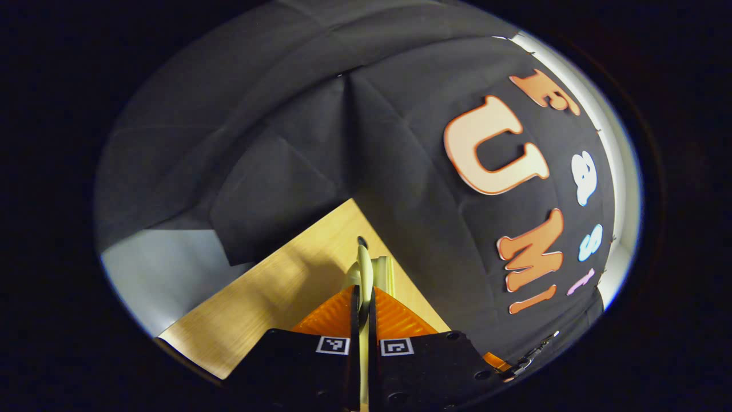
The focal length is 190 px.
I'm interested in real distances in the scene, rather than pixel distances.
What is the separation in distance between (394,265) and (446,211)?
32.3 centimetres

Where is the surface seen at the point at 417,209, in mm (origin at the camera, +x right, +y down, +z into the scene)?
(174, 6, 599)

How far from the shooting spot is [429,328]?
0.237 feet

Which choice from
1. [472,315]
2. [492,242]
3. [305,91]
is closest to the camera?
[305,91]

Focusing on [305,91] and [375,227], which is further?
[375,227]

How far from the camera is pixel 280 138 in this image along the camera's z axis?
0.516 m

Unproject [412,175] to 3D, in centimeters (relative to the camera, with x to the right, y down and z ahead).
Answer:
(14.7, -11.6, 55.4)

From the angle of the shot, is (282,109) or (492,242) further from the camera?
(492,242)

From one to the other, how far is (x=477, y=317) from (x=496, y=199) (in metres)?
0.760

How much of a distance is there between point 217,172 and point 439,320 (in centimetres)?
127.0

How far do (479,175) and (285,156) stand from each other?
642 millimetres

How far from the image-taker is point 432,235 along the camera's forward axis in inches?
24.18

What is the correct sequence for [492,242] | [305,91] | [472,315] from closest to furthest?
[305,91] < [492,242] < [472,315]

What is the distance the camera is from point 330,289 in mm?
355

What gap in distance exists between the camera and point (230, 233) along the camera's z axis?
27.40 inches

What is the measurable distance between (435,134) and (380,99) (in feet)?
0.677

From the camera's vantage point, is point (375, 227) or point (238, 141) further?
point (375, 227)

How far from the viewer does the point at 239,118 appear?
0.336 metres

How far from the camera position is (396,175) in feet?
1.880

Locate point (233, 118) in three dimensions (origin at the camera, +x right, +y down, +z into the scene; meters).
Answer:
(-0.344, -0.263, 0.319)

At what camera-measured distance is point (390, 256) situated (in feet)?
2.311

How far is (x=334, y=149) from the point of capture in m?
0.580

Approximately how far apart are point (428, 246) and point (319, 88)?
0.712m
